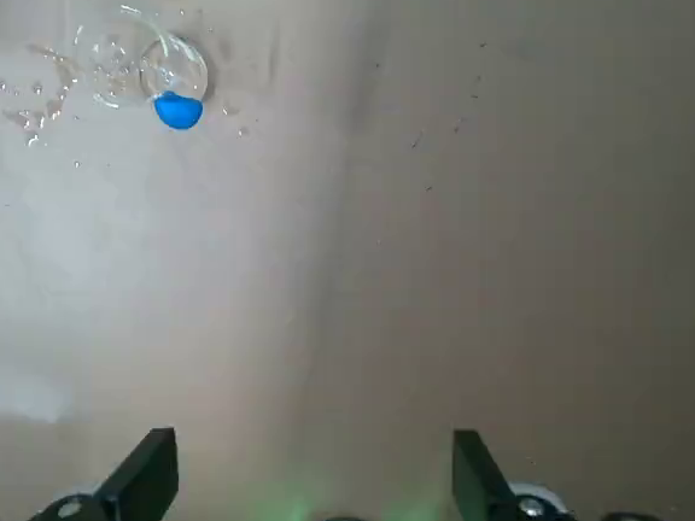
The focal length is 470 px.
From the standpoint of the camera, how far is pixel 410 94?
0.55 m

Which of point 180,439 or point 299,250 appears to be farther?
point 180,439

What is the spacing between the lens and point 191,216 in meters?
0.59

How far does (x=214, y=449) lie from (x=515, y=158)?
1.861 ft

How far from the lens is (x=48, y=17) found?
0.55 meters

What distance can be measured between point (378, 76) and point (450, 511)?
607 mm

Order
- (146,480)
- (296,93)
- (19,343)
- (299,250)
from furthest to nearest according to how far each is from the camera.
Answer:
(19,343), (299,250), (296,93), (146,480)

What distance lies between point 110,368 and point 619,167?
2.334 feet

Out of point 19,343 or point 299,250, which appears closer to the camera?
point 299,250

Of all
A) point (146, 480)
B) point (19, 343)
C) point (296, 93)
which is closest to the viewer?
point (146, 480)

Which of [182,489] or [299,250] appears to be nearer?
[299,250]

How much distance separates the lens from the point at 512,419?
63.6cm

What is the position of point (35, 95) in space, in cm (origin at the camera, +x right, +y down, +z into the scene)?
(-38.2, -20.2, 56.8)

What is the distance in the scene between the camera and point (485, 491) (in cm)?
10.4

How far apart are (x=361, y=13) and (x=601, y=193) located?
35.4 cm

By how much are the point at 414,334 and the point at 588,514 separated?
1.239 feet

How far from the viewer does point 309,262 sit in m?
0.60

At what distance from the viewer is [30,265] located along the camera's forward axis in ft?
2.02

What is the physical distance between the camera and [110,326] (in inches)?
24.80

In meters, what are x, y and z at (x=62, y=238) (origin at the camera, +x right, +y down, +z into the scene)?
(-0.374, -0.029, 0.606)

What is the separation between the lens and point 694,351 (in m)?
0.60

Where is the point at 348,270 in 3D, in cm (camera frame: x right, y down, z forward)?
(0.1, 1.3, 59.9)

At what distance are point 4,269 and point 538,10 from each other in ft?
2.43
